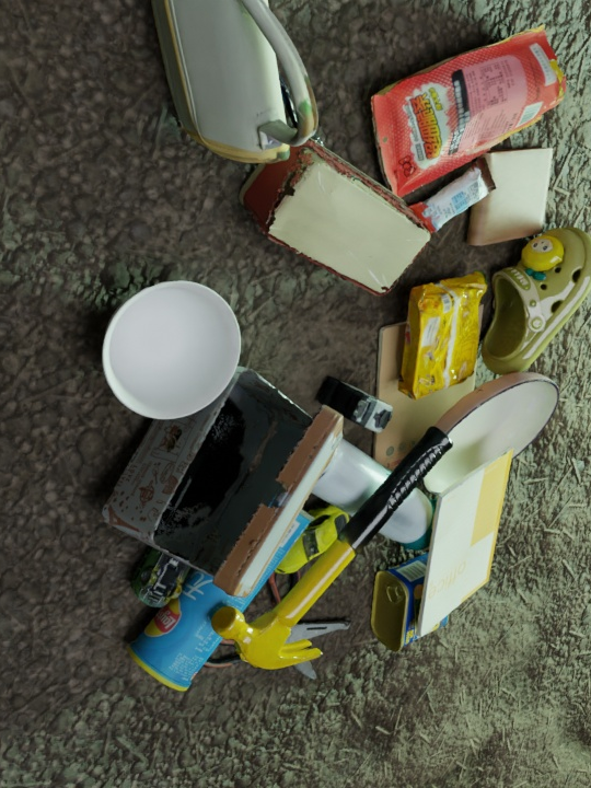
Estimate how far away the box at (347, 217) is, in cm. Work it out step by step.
Endpoints: (256, 166), (409, 266)
True span: about 16.5 cm
Span in pixels = sqrt((409 - 256)^2 + (266 - 166)^2) = 183 px
Focal length: about 1000 px
Distance from the camera = focal length * true span / span in pixels = 1000 * 16.5 / 183 = 90.2 cm
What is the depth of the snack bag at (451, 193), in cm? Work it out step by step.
Endpoints: (420, 219), (488, 174)
True span: about 8.4 cm
Span in pixels = sqrt((488 - 420)^2 + (219 - 174)^2) = 82 px
Distance from the camera = focal length * true span / span in pixels = 1000 * 8.4 / 82 = 102.4 cm
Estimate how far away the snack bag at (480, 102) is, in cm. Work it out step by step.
Endpoints: (377, 150), (556, 60)
True span: about 19.6 cm
Span in pixels = sqrt((556 - 377)^2 + (150 - 60)^2) = 200 px
Distance from the camera = focal length * true span / span in pixels = 1000 * 19.6 / 200 = 98.0 cm
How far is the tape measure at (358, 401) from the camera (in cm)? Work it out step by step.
Endpoints: (319, 387), (388, 422)
True span: about 8.0 cm
Span in pixels = sqrt((388 - 319)^2 + (422 - 387)^2) = 77 px
Distance from the camera = focal length * true span / span in pixels = 1000 * 8.0 / 77 = 103.9 cm
